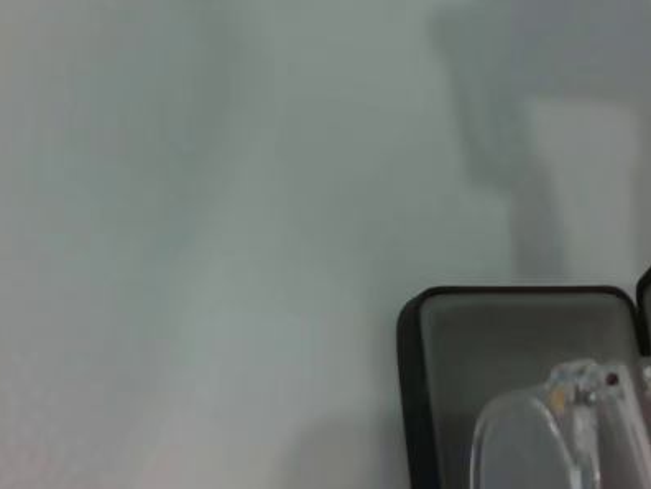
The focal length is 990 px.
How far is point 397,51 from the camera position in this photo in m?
0.298

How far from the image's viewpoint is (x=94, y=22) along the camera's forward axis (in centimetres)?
27.0

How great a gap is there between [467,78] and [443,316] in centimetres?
8.1

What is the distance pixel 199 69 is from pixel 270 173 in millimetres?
35

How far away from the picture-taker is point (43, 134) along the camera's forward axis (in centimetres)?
25.7

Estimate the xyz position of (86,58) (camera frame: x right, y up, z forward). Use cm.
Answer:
(-6.4, 5.0, 26.6)

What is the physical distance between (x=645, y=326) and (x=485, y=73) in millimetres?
90

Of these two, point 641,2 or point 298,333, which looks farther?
point 641,2

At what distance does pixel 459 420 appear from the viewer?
0.258 metres

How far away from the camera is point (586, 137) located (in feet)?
1.022

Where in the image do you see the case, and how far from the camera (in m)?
[523, 318], 0.271 m

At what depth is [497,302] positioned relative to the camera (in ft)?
0.888

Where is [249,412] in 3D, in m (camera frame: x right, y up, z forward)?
(-0.019, -0.042, 0.253)

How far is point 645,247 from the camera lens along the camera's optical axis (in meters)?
0.306

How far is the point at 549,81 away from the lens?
12.34 inches

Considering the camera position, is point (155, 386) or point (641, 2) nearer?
point (155, 386)

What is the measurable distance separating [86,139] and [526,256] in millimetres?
129
